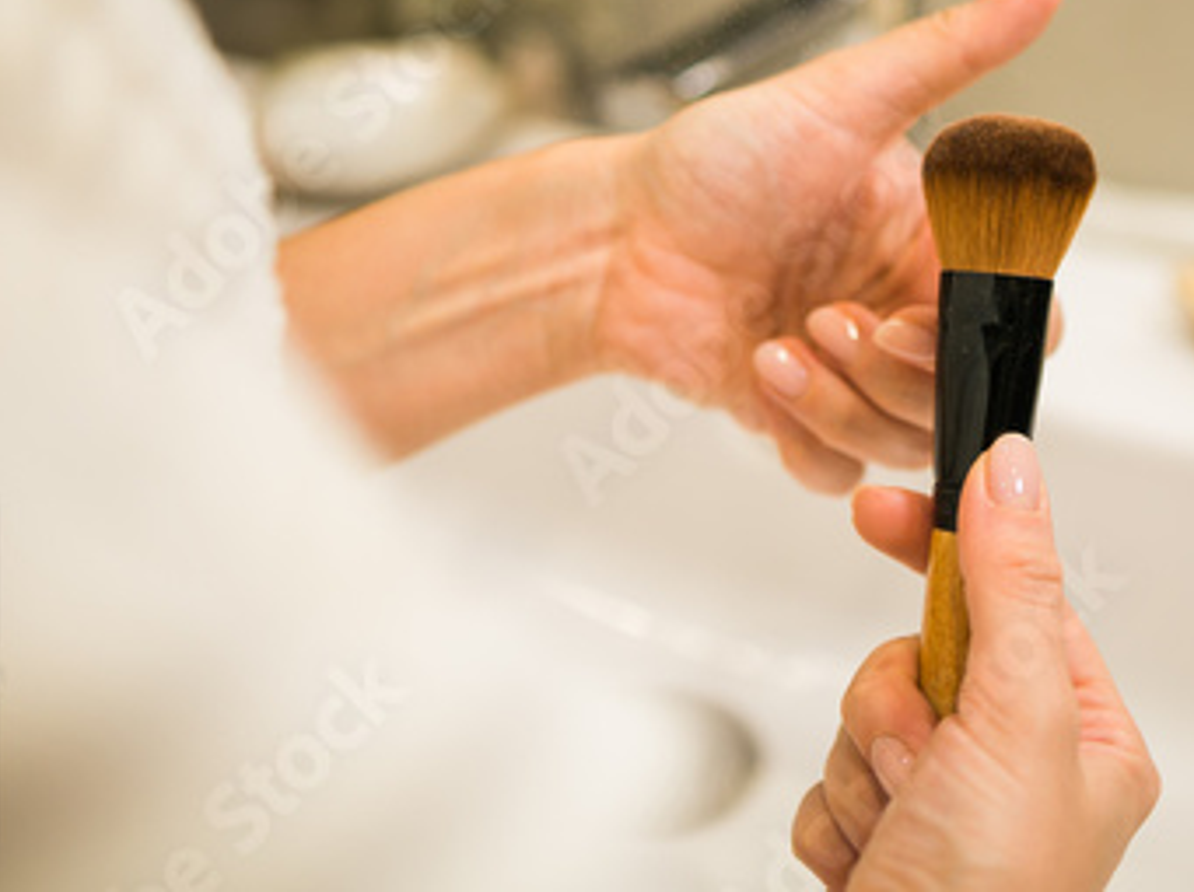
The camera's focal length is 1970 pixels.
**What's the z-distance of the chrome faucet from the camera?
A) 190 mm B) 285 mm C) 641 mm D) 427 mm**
C

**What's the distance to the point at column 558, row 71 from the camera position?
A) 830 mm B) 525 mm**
A

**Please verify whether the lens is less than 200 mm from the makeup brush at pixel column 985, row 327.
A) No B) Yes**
A

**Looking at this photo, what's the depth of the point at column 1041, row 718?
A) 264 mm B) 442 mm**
B

